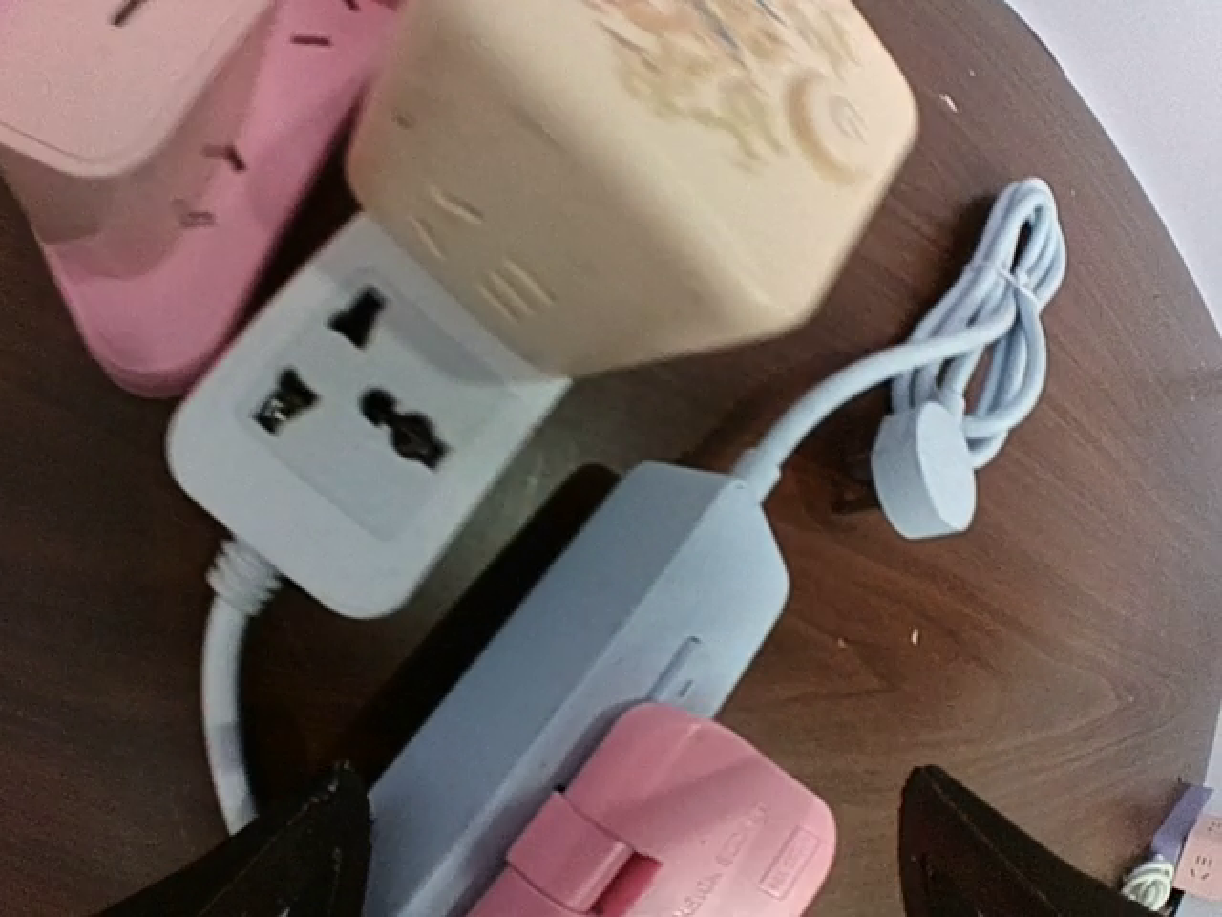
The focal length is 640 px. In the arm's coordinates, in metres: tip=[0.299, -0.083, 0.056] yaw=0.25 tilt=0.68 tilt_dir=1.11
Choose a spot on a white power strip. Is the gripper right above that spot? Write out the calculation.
White power strip: pixel (346, 438)
Where the gripper would land: (634, 809)
Error right in the picture ≈ -0.042 m
Error up in the picture ≈ 0.059 m
Picture right, in the arm's axes = (cos(yaw), sin(yaw)) = (cos(0.25), sin(0.25)) = (0.969, 0.247)
Picture up, in the arm's axes = (-sin(yaw), cos(yaw)) = (-0.247, 0.969)
Move = error right · picture right + error up · picture up = -0.042 · (0.969, 0.247) + 0.059 · (-0.247, 0.969) = (-0.055, 0.047) m
Target = tip + move = (0.299, -0.083) + (-0.055, 0.047) = (0.244, -0.036) m
Length of the move = √((-0.055)² + 0.047²) = 0.072 m
Lined up (within 0.02 m)? 0.072 ≥ 0.02, so no
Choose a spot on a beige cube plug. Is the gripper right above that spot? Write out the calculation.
Beige cube plug: pixel (634, 180)
Where the gripper would land: (634, 809)
Error right in the picture ≈ -0.020 m
Error up in the picture ≈ 0.077 m
Picture right, in the arm's axes = (cos(yaw), sin(yaw)) = (cos(0.25), sin(0.25)) = (0.969, 0.247)
Picture up, in the arm's axes = (-sin(yaw), cos(yaw)) = (-0.247, 0.969)
Move = error right · picture right + error up · picture up = -0.020 · (0.969, 0.247) + 0.077 · (-0.247, 0.969) = (-0.038, 0.070) m
Target = tip + move = (0.299, -0.083) + (-0.038, 0.070) = (0.261, -0.013) m
Length of the move = √((-0.038)² + 0.070²) = 0.080 m
Lined up (within 0.02 m)? 0.080 ≥ 0.02, so no
